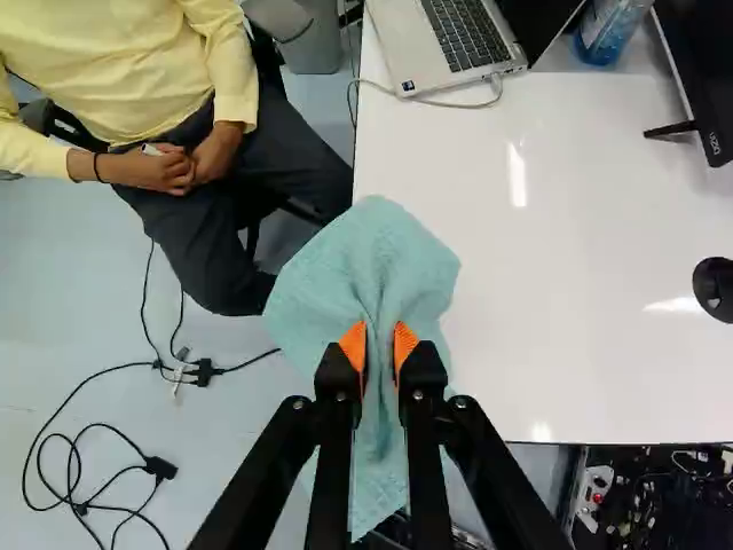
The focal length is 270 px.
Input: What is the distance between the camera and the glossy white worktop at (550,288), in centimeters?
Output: Somewhere near 35.6 centimeters.
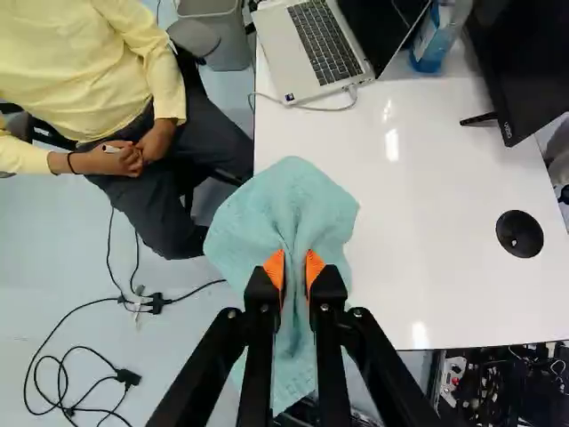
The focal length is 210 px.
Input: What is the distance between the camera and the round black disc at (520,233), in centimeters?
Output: Somewhere near 38.6 centimeters.
